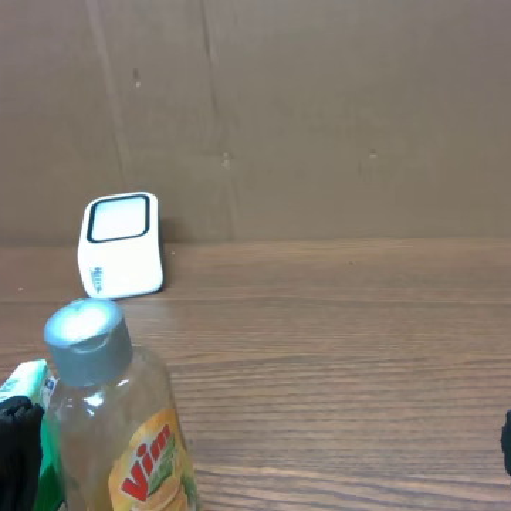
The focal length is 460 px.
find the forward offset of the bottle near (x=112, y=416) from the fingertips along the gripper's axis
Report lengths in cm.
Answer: Approx. 7 cm
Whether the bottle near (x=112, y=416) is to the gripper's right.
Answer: No
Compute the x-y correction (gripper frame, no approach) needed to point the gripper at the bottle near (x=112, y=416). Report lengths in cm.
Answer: Left by 7 cm, down by 7 cm
